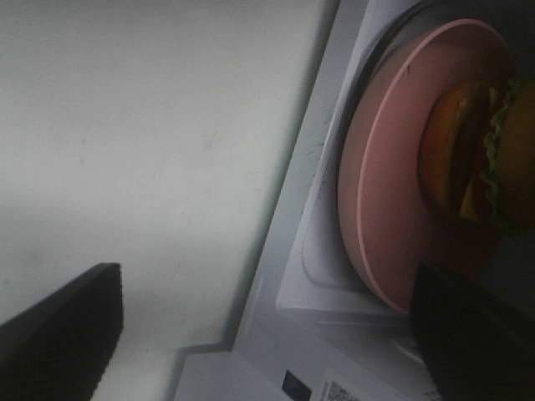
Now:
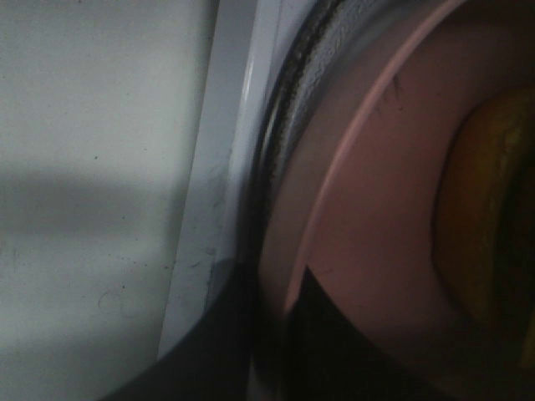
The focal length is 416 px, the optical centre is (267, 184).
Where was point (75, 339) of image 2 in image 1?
[233, 194]
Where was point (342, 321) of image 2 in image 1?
on the gripper
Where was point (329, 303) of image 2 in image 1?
on the gripper
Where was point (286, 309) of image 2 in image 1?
on the gripper
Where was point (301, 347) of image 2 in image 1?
on the gripper
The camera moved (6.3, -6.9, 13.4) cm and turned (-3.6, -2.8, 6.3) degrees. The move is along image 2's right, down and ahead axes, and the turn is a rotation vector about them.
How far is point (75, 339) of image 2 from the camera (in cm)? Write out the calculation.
Match in image 1: (233, 194)
Lens distortion: small
With the camera's turn undone = (233, 194) rotated by (3.6, 2.8, -6.3) degrees = (253, 170)
Disparity in x = 253 - 75 = 178 px
Pixels from centre = 253 - 267 = -14 px
Depth = (focal length * move right - pixels from centre * move ahead) / disparity = (416 * 6.3 - (-14) * 13.4) / 178 = (2620.8 - (-187.6)) / 178 = 2808.4 / 178 = 15.8 cm
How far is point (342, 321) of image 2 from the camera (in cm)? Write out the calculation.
Match in image 1: it moves with the camera, so can't triangulate
Depth by eye ≈ 8.5 cm
